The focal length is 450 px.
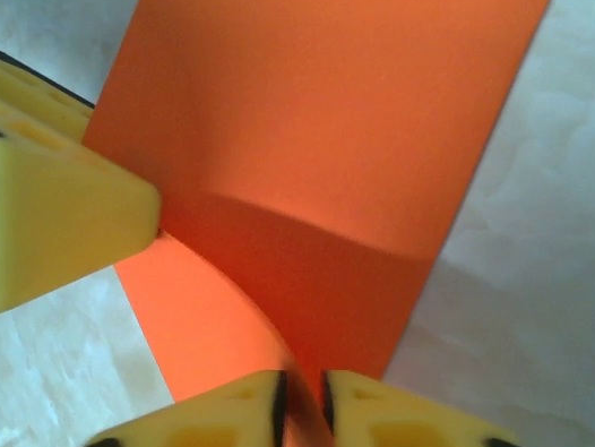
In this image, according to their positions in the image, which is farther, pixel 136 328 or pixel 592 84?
pixel 136 328

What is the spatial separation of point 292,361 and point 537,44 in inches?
3.51

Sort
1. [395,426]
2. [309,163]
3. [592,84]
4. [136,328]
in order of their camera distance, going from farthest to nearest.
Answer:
1. [136,328]
2. [309,163]
3. [592,84]
4. [395,426]

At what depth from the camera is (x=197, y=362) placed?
0.385 ft

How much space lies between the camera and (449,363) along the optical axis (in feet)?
0.35

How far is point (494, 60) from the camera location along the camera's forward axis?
0.10 m

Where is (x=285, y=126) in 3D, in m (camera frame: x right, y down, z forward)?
(-0.003, -0.025, 0.116)

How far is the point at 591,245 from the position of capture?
0.09 m

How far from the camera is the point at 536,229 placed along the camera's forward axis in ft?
0.32

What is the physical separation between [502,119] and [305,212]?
5.2 cm

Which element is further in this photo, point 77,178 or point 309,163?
point 309,163

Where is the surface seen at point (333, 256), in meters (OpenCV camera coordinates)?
(0.009, 0.008, 0.115)

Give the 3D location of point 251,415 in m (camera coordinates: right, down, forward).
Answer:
(-0.007, 0.031, 0.071)

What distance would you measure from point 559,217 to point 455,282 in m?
0.03

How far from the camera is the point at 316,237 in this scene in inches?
4.55

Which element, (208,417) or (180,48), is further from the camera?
(180,48)

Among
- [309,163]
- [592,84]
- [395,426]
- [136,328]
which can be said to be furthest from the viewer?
[136,328]

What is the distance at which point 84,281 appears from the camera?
0.19m

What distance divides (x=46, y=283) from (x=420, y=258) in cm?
8.3

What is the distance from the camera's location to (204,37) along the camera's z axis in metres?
0.12

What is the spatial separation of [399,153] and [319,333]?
51mm

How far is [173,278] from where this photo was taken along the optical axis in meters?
0.12
